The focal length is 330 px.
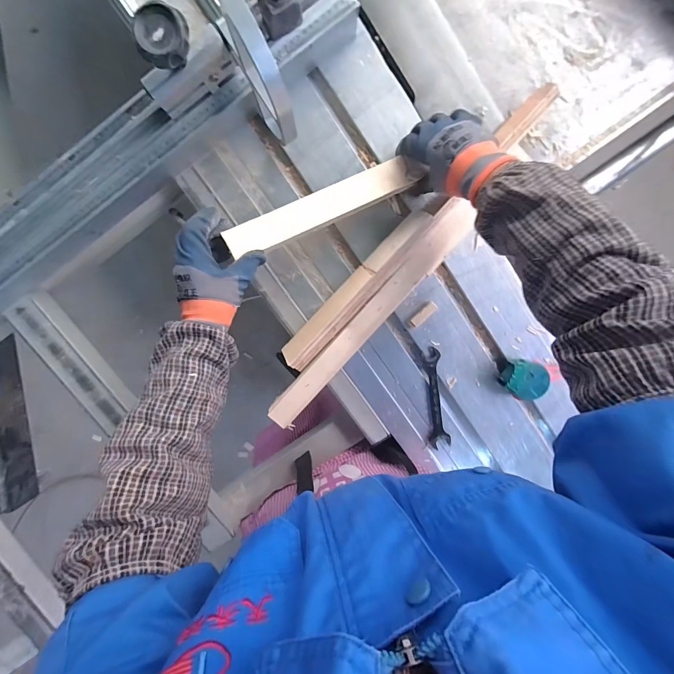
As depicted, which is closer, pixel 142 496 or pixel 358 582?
pixel 358 582

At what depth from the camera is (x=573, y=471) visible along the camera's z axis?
25.7cm

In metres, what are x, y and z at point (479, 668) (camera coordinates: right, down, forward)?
(0.055, 0.127, 0.127)

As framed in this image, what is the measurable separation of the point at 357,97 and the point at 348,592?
1.915ft

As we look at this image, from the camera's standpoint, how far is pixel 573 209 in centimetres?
31.0

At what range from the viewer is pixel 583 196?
31.1 cm

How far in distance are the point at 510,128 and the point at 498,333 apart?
0.968 feet

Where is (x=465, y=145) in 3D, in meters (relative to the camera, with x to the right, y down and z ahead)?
(0.153, -0.228, 0.395)

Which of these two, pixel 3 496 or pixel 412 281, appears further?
pixel 3 496

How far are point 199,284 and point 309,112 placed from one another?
1.056 feet

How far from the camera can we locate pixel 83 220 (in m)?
0.462

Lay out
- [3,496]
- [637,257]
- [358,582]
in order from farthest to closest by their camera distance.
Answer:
[3,496] > [637,257] > [358,582]

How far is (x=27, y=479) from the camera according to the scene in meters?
0.982

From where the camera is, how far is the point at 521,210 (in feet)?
1.109

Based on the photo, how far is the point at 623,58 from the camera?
18.92 inches

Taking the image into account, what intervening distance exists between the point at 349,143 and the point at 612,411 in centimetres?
47.1

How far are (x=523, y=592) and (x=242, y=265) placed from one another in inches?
15.25

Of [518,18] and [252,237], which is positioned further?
[518,18]

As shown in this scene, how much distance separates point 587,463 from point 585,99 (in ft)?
1.768

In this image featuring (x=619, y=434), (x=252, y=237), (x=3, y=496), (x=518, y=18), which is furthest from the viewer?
(x=3, y=496)

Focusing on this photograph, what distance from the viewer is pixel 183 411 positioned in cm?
35.0

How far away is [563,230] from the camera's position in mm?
309

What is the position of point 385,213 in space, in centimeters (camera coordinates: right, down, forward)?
(7.6, -19.3, 51.9)
